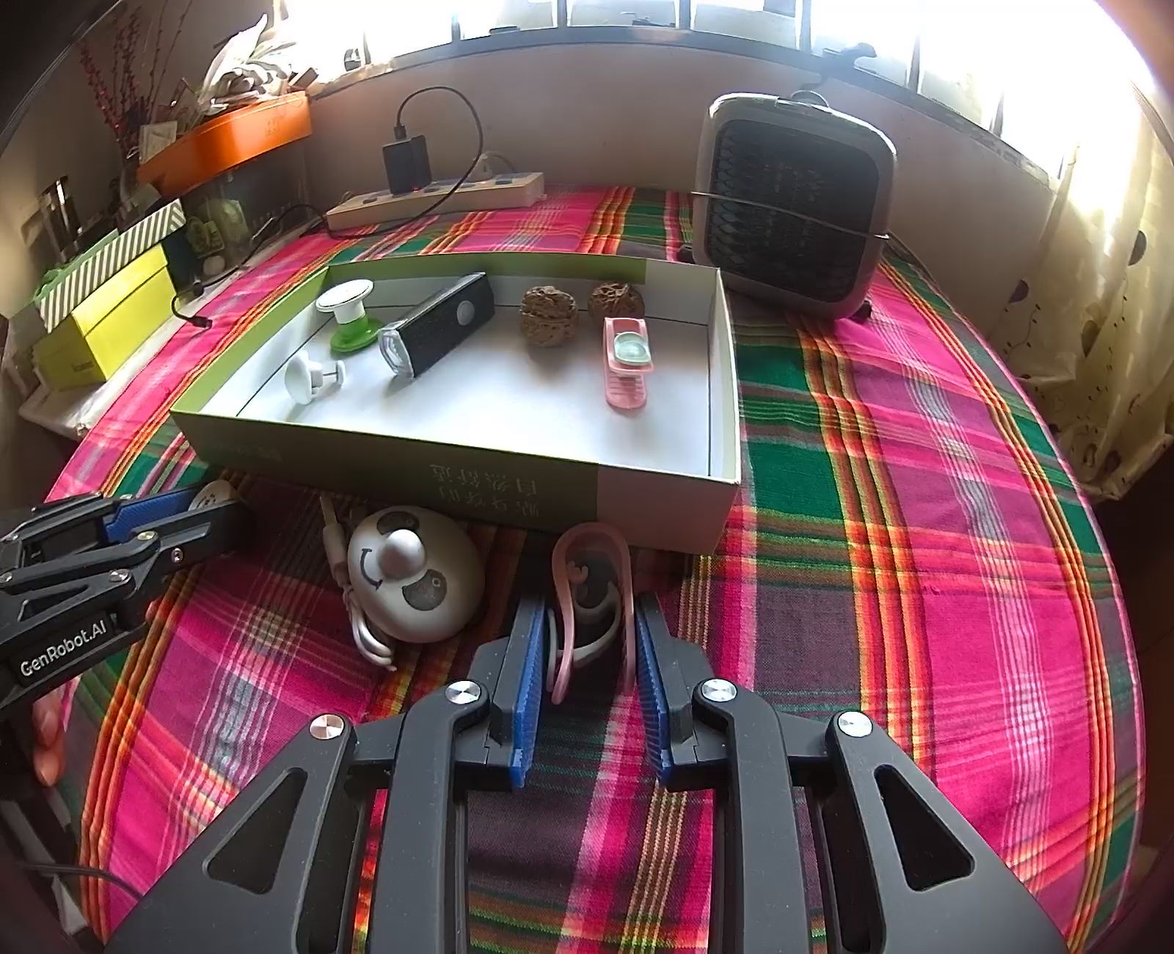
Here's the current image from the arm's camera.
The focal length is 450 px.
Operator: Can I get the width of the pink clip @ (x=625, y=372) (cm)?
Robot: 1.8 centimeters.
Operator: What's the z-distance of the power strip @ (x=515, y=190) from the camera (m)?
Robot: 0.375 meters.
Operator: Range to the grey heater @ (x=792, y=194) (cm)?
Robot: 18.8 centimeters.
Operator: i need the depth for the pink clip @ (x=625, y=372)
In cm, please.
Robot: 16.7 centimeters.
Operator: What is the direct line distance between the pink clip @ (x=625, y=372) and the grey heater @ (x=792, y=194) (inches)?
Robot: 6.1 inches.
